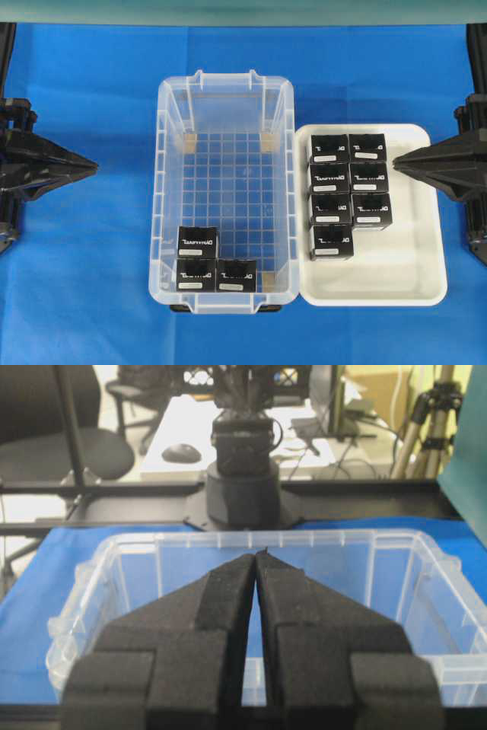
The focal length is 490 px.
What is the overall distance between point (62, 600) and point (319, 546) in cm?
35.6

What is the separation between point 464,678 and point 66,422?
0.734 metres

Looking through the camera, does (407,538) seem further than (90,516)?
No

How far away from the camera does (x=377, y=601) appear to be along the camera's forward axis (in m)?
0.516

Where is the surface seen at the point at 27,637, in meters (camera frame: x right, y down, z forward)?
(-0.253, 0.098, 0.586)

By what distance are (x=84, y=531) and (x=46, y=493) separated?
0.191 metres

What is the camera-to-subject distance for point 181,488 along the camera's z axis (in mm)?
878

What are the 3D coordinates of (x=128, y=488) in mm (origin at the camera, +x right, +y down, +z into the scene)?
(-200, -118, 880)

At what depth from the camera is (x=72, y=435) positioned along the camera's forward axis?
0.842m

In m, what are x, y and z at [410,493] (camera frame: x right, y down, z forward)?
(0.295, -0.107, 0.859)

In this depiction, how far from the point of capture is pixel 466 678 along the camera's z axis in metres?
0.333

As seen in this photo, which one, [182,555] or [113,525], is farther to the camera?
[113,525]

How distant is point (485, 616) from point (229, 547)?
232 millimetres

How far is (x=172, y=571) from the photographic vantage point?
49.8 cm

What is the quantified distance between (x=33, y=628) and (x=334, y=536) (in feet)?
1.240

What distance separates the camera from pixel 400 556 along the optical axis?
1.592 feet

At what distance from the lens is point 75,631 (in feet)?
1.212

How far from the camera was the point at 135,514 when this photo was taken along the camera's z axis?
2.679 feet

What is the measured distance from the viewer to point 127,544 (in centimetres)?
47.6

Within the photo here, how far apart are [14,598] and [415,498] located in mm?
642

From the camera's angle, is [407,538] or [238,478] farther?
[238,478]
